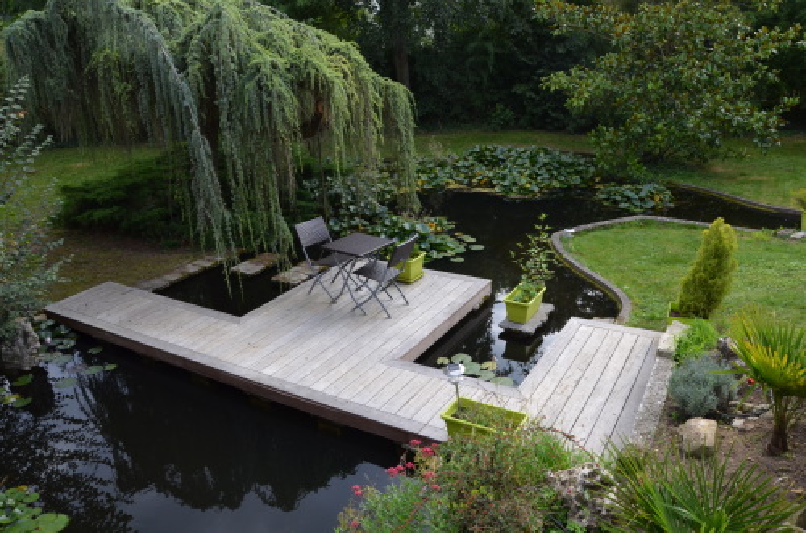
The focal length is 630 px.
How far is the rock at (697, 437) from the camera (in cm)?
363.9
